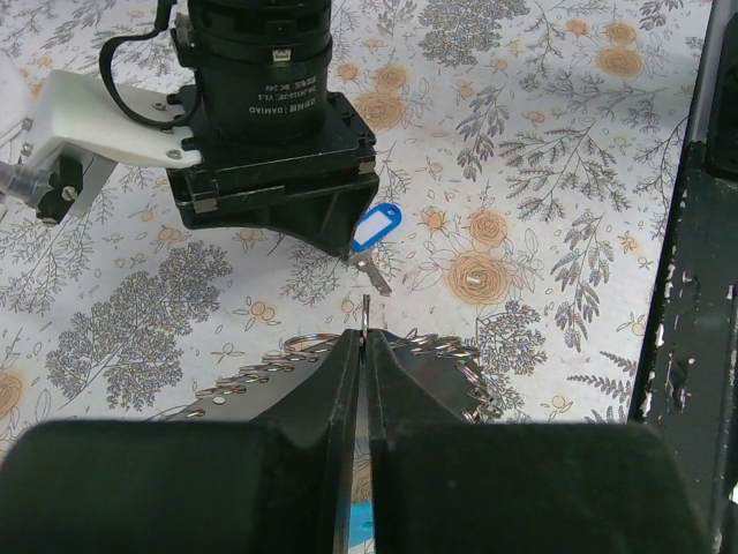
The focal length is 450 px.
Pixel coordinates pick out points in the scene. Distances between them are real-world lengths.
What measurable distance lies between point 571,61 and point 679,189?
151mm

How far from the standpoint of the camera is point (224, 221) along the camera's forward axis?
214mm

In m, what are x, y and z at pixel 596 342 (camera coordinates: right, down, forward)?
(0.138, 0.036, 0.274)

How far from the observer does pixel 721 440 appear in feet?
0.80

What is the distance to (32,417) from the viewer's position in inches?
10.38

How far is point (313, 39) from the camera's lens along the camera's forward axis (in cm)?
17.4

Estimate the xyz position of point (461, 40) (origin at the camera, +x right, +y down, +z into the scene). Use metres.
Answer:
(0.083, -0.222, 0.409)

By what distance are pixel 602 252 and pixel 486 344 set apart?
10.8 centimetres

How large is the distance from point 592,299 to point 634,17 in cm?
30.9

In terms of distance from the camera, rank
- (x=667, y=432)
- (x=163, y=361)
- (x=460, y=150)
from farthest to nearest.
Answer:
(x=460, y=150), (x=163, y=361), (x=667, y=432)

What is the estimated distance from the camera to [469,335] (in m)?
0.28

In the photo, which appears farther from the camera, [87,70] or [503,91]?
[87,70]

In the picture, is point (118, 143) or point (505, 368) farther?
point (505, 368)

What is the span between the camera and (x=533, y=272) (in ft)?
0.98

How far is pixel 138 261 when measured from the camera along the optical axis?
311 millimetres

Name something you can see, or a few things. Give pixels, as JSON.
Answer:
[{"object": "keyring", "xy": [364, 309]}]

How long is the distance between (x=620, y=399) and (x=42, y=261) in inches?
15.39

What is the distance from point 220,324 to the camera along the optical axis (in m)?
0.29
